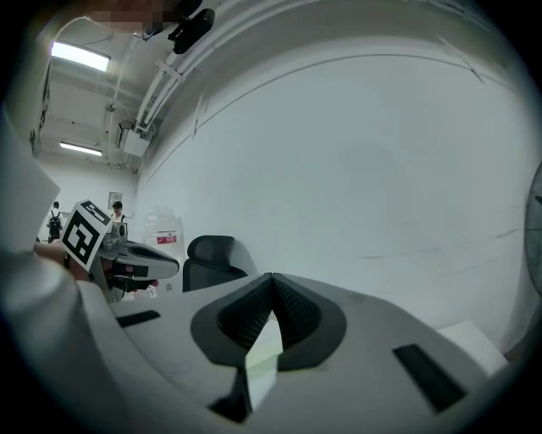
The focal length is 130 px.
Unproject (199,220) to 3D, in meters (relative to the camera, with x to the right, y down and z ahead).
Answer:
(-0.543, 0.049, 0.876)

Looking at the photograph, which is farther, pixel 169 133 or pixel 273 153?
pixel 169 133

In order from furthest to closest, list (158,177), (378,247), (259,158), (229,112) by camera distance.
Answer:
1. (158,177)
2. (229,112)
3. (259,158)
4. (378,247)

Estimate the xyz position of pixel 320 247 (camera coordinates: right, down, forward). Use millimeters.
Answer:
(189, 129, 477)

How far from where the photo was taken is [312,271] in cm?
48.3

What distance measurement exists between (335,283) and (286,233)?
0.940ft

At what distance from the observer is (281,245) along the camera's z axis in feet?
1.828

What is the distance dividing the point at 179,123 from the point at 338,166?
2279 mm

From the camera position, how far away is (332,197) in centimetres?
46.9

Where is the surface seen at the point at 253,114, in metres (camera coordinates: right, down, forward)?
(-0.120, -0.638, 0.697)

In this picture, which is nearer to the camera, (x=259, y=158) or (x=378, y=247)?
(x=378, y=247)

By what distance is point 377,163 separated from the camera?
1.275 ft

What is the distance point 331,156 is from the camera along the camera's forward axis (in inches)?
18.77

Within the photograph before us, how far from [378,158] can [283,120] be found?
1.623ft

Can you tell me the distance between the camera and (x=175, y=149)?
1.297m

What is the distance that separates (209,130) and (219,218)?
0.802 m

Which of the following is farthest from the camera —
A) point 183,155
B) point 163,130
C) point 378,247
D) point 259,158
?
point 163,130

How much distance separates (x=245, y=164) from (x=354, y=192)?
1.863 feet

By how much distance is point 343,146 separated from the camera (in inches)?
17.82

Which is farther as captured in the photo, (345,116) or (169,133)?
(169,133)

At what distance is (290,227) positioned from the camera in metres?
0.543

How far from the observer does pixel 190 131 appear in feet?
3.713

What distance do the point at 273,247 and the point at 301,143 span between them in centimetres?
49.7
